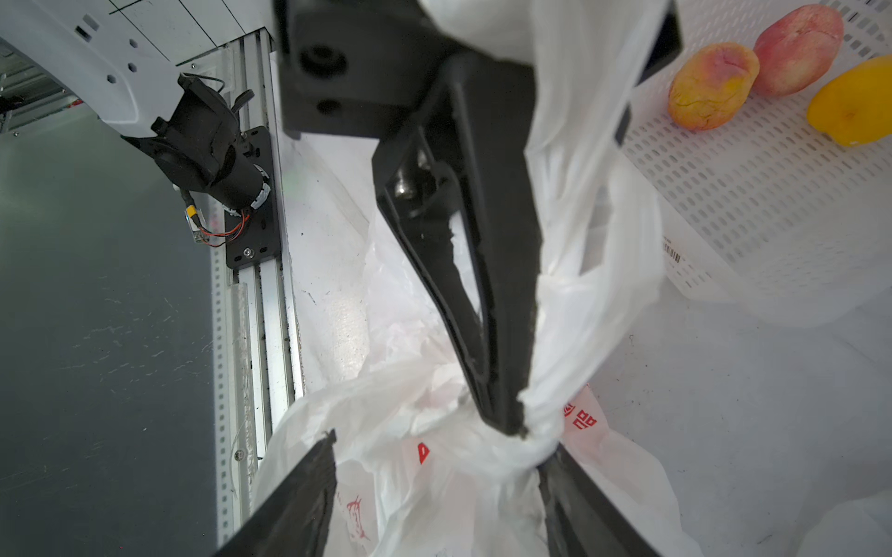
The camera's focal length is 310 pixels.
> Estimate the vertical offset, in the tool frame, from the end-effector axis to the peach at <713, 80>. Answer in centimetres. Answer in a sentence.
According to the wrist camera, the peach at <713, 80> sits relative to the claw's center line at 11 cm up.
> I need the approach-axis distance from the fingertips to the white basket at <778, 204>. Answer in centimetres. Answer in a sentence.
Projected onto the approach axis, the distance from the fingertips to the white basket comes to 27 cm.
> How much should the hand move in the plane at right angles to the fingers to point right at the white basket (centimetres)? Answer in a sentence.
To aim the arm at the white basket, jog it 36 cm right and 1 cm up.
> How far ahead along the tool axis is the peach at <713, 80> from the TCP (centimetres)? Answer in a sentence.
Counting only the direction the gripper points, the peach at <713, 80> is ahead of the jaw tips by 30 cm.
